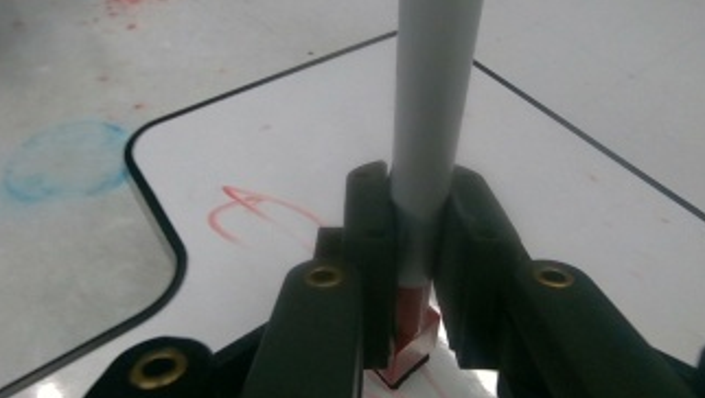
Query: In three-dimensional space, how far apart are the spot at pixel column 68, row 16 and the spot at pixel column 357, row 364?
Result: roughly 275 mm
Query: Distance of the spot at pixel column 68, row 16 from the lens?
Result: roughly 255 mm
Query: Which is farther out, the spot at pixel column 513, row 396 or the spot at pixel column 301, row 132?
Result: the spot at pixel column 301, row 132
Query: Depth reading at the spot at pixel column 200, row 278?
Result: roughly 150 mm
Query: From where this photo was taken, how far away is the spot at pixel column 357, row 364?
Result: roughly 57 mm
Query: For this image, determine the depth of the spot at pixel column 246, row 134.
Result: roughly 193 mm
